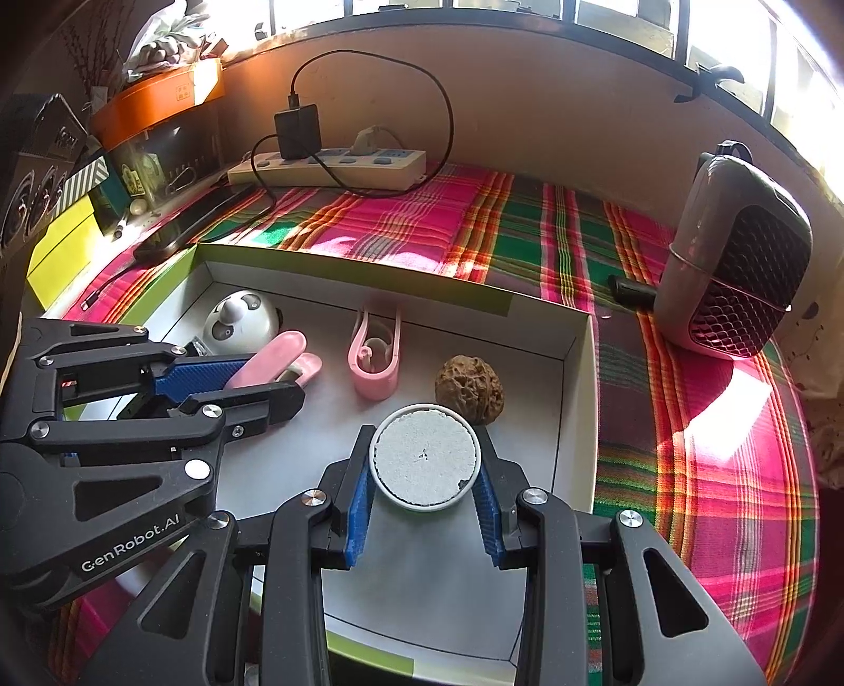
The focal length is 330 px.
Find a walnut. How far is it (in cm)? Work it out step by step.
Location: (467, 387)
Endpoints: (440, 369), (503, 408)
Span in pixels = √((503 - 440)² + (408 - 369)²) = 74 px
Physical span ≈ 2.9 cm
Depth = focal length · physical span / span in pixels = 330 · 2.9 / 74 = 12.9 cm
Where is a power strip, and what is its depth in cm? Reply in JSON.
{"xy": [385, 170], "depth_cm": 28.1}
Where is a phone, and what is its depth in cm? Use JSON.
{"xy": [174, 237], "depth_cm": 23.5}
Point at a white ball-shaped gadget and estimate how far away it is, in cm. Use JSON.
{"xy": [244, 322], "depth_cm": 14.9}
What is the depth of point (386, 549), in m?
0.104
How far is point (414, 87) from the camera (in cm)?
30.3
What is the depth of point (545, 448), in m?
0.128
